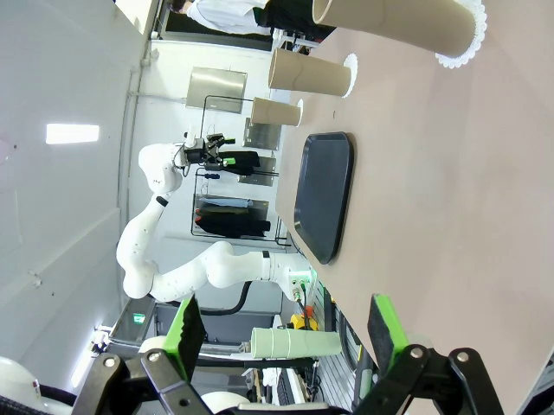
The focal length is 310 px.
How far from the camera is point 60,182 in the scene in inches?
95.78

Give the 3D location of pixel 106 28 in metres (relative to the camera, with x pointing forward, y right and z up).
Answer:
(2.708, -1.985, 2.118)

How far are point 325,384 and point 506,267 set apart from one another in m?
0.857

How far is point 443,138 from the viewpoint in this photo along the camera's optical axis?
0.304 meters

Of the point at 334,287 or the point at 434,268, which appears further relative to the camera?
the point at 334,287

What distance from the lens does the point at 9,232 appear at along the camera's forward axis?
1.677 metres

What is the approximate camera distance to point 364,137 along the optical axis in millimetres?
505

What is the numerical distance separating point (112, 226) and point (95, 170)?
3.190 ft

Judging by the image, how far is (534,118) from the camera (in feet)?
0.599

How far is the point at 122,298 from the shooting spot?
4.346m

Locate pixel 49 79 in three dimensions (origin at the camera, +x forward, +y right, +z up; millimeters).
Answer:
(1930, -1932, 1136)

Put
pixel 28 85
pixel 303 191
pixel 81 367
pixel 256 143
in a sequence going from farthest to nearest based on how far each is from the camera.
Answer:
pixel 256 143 > pixel 81 367 > pixel 28 85 > pixel 303 191

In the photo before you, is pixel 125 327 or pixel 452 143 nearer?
pixel 452 143

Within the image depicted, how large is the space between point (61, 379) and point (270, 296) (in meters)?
3.308

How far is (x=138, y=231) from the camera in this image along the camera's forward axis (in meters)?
1.002

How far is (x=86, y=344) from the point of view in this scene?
299.2 centimetres

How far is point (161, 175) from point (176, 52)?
166.78 inches

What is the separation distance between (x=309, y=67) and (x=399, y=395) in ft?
1.921

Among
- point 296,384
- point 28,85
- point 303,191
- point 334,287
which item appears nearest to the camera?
point 334,287

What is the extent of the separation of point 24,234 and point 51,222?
18.04 inches

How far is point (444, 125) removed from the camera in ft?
0.991

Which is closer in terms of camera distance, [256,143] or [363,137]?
[363,137]

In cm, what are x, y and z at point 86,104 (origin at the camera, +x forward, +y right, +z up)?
(274.1, -207.5, 118.0)
